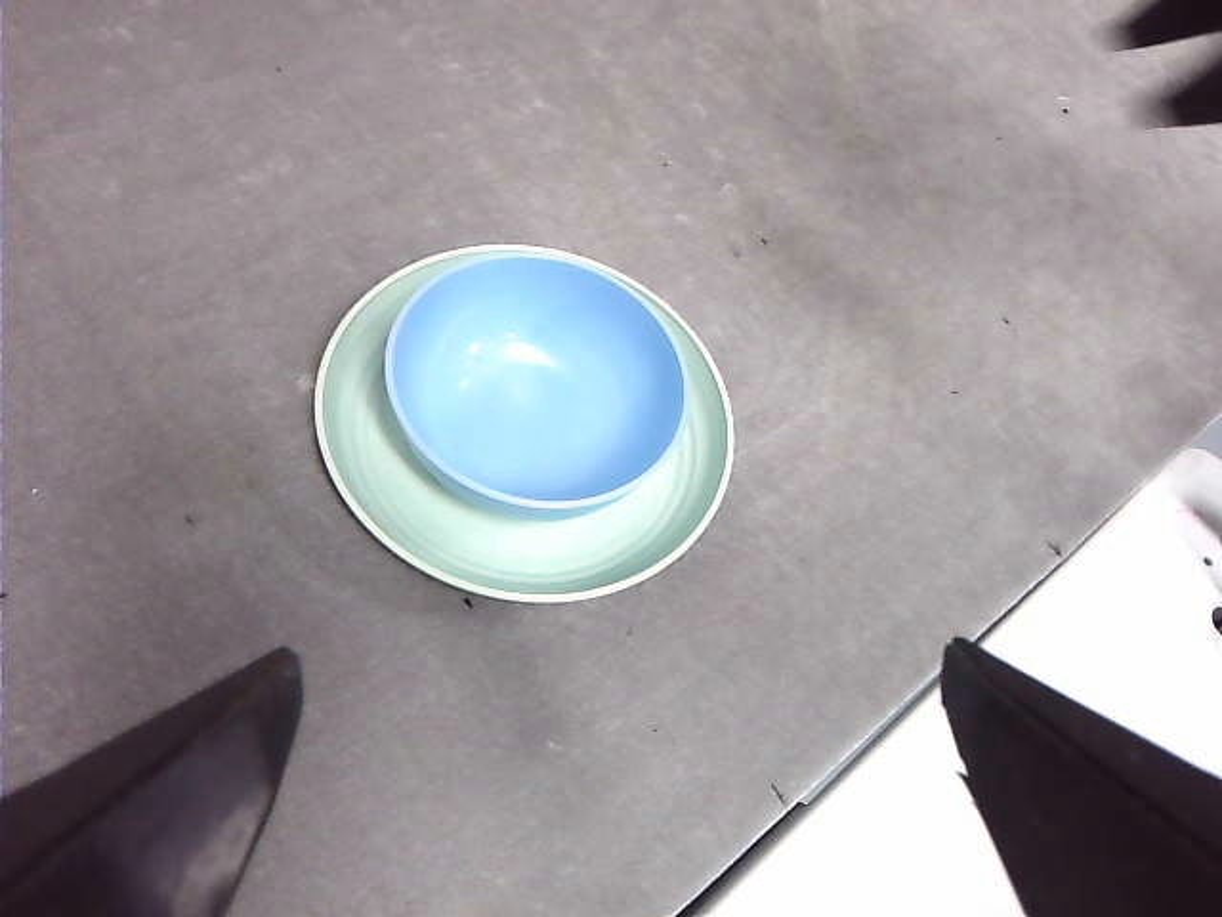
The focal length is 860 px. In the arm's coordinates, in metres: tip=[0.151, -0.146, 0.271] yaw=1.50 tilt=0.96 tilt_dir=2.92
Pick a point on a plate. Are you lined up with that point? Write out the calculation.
Plate: at (499, 554)
Where the gripper would land, going straight down: (494, 902)
Offset right in the image ~ -0.011 m
Offset up in the image ~ 0.139 m
Image right, in the arm's axes = (cos(yaw), sin(yaw)) = (cos(1.50), sin(1.50)) = (0.071, 0.997)
Image up, in the arm's axes = (-sin(yaw), cos(yaw)) = (-0.997, 0.071)
Move = offset right * image right + offset up * image up = -0.011 * (0.071, 0.997) + 0.139 * (-0.997, 0.071) = (-0.139, -0.001) m
New position = tip + move = (0.151, -0.146) + (-0.139, -0.001) = (0.012, -0.147) m
Distance to move = sqrt((-0.139)**2 + (-0.001)**2) = 0.139 m
Lined up (within 0.02 m)? 0.139 >= 0.02, so no
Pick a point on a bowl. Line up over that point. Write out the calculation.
Bowl: at (537, 373)
Where the gripper would land, going straight down: (494, 902)
Offset right in the image ~ 0.000 m
Offset up in the image ~ 0.240 m
Image right, in the arm's axes = (cos(yaw), sin(yaw)) = (cos(1.50), sin(1.50)) = (0.071, 0.997)
Image up, in the arm's axes = (-sin(yaw), cos(yaw)) = (-0.997, 0.071)
Move = offset right * image right + offset up * image up = 0.000 * (0.071, 0.997) + 0.240 * (-0.997, 0.071) = (-0.239, 0.017) m
New position = tip + move = (0.151, -0.146) + (-0.239, 0.017) = (-0.088, -0.129) m
Distance to move = sqrt((-0.239)**2 + 0.017**2) = 0.240 m
Lined up to begin with (within 0.02 m)? 0.240 >= 0.02, so no
